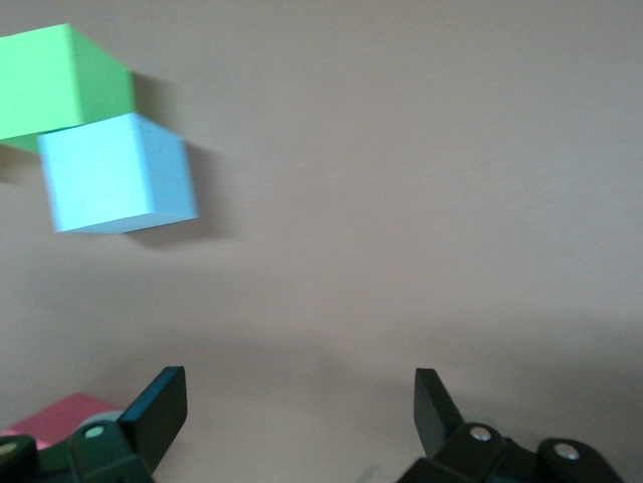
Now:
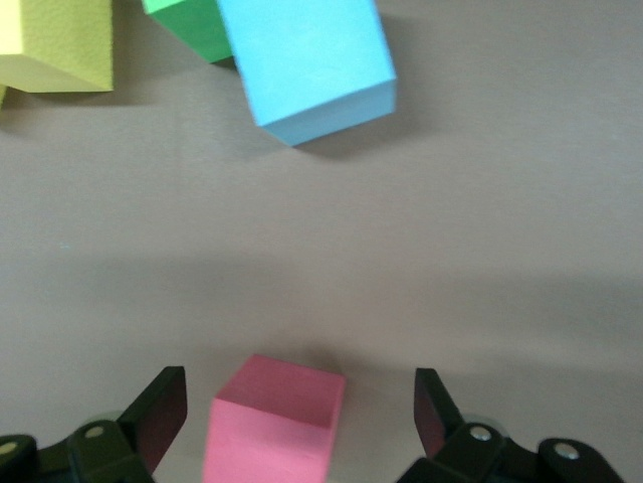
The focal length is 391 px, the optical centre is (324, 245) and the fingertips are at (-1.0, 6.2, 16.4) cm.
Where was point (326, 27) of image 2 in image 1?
[110, 172]
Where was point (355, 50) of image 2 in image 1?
[127, 191]
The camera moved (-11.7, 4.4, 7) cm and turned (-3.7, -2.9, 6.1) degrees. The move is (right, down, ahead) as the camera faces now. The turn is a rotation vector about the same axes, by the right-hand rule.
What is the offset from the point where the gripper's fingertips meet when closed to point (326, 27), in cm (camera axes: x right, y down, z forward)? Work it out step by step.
Same point in image 1: (110, 172)
Lens distortion: small
Corrected for the turn = (110, 172) rotated by (3.7, 2.9, -6.1) degrees = (125, 170)
Parallax in x = 125 - 326 = -201 px
Pixels from centre = 125 - 324 = -199 px
Depth = (focal length × move right - pixels from centre × move ahead) / parallax = (391 × (-11.7) - (-199) × 7) / (-201) = (-4574.7 - (-1393)) / (-201) = -3181.7 / (-201) = 15.8 cm
Right of the camera = (x - centre x) × depth / focal length = (326 - 324) × 15.8 / 391 = 0.1 cm
Down from the camera = (y - centre y) × depth / focal length = (27 - 245) × 15.8 / 391 = -8.8 cm
From the fingertips = (right, down, depth) - fingertips = (0.1, -8.8, 15.8) - (-1.0, 6.2, 16.4) = (1.1, -15.0, -0.6) cm
Would closing now pinch that exact spot? no
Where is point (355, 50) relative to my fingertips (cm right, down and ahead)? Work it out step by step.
Same point in image 1: (127, 191)
Lens distortion: small
Corrected for the turn = (127, 191) rotated by (3.7, 2.9, -6.1) degrees = (144, 187)
Parallax in x = 144 - 355 = -211 px
Pixels from centre = 144 - 324 = -180 px
Depth = (focal length × move right - pixels from centre × move ahead) / parallax = (391 × (-11.7) - (-180) × 7) / (-211) = (-4574.7 - (-1260)) / (-211) = -3314.7 / (-211) = 15.7 cm
Right of the camera = (x - centre x) × depth / focal length = (355 - 324) × 15.7 / 391 = 1.2 cm
Down from the camera = (y - centre y) × depth / focal length = (50 - 245) × 15.7 / 391 = -7.8 cm
From the fingertips = (right, down, depth) - fingertips = (1.2, -7.8, 15.7) - (-1.0, 6.2, 16.4) = (2.2, -14.0, -0.7) cm
Would closing now pinch that exact spot? no
